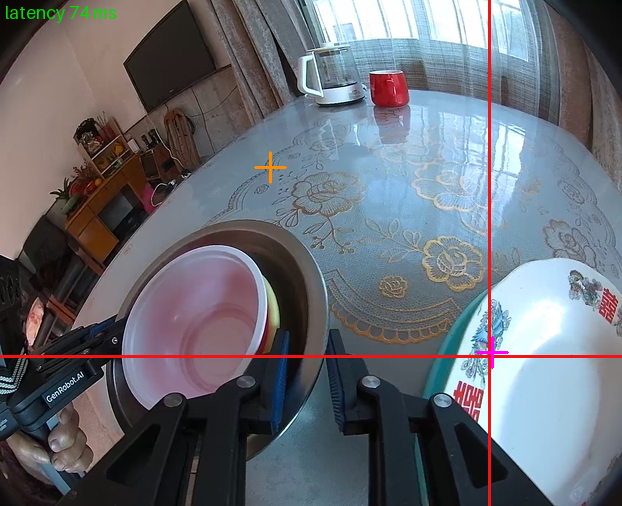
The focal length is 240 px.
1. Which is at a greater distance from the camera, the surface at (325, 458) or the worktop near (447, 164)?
The worktop near (447, 164).
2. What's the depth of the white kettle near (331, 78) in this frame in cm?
45 cm.
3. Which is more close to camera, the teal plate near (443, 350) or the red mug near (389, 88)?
The teal plate.
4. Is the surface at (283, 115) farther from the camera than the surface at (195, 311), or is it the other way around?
The surface at (283, 115).
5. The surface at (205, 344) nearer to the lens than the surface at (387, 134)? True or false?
True.
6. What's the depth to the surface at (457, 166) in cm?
24 cm.
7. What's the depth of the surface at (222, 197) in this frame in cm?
33 cm.
